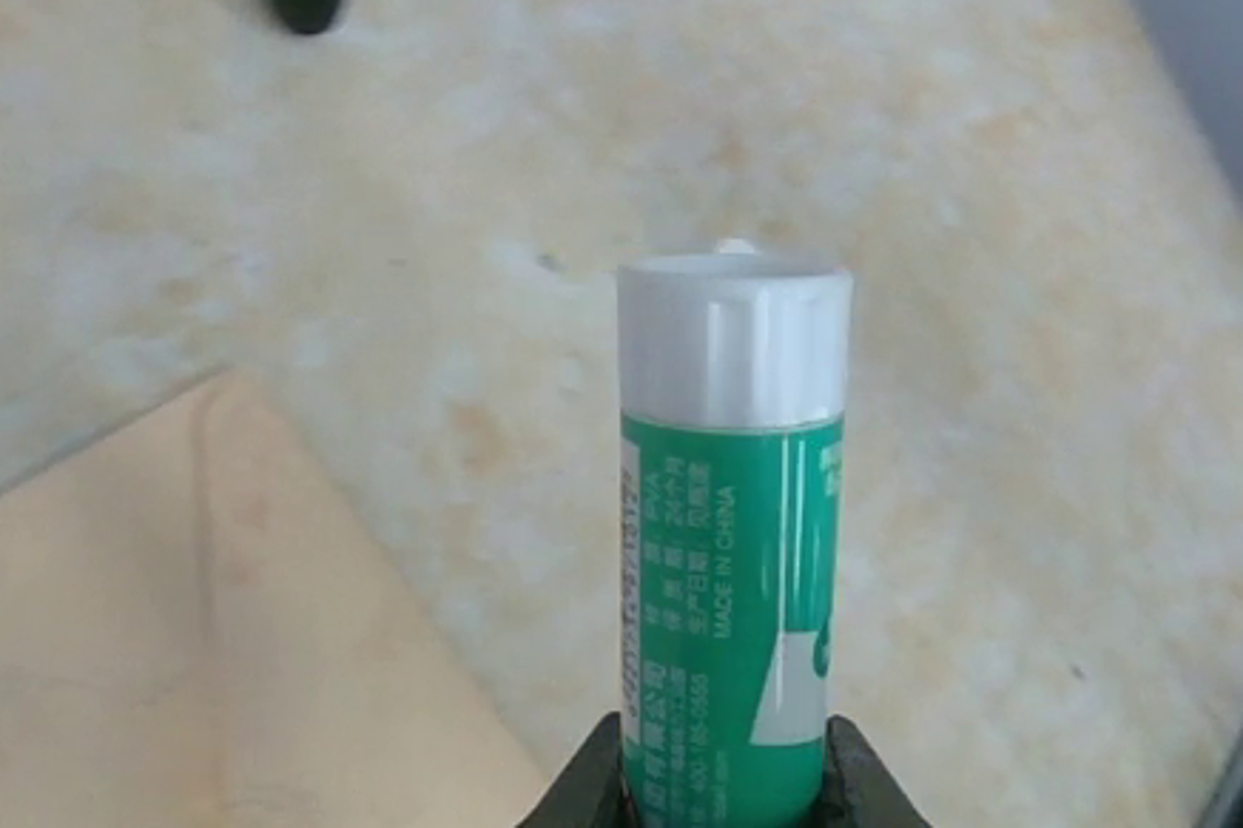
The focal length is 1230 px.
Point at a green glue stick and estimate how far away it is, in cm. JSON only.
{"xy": [738, 311], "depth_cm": 9.5}
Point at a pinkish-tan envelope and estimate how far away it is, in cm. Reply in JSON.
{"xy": [135, 704], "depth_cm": 24.9}
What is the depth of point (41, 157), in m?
0.260
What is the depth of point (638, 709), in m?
0.111
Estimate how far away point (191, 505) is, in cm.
26.4
